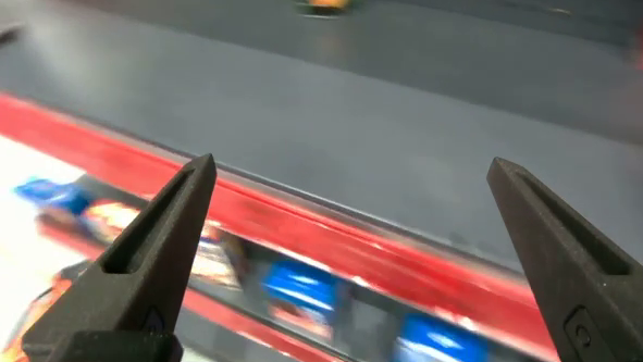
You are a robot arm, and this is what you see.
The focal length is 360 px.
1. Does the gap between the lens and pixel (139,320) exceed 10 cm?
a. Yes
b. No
b. No
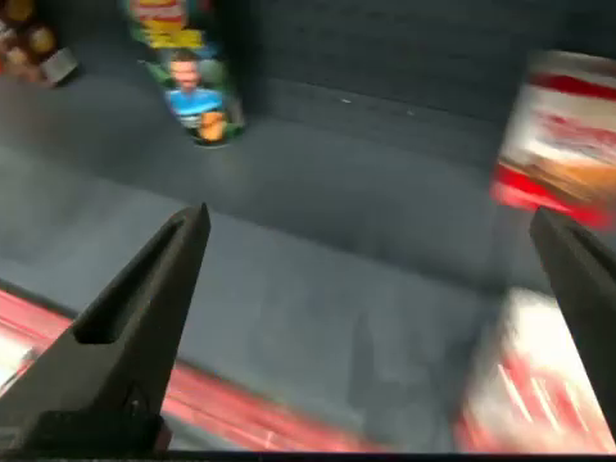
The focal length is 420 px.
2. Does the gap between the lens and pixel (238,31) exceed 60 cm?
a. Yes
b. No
b. No
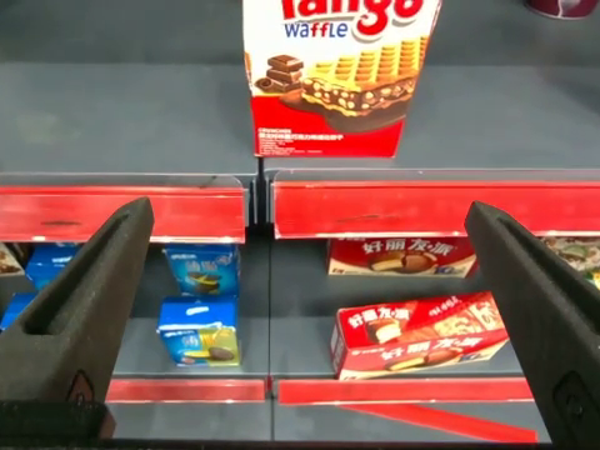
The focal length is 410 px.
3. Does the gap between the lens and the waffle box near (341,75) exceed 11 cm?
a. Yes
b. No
a. Yes
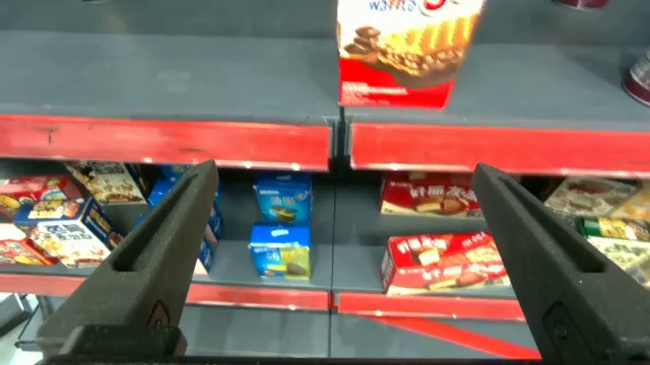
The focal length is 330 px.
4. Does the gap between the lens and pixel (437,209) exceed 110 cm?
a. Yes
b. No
b. No
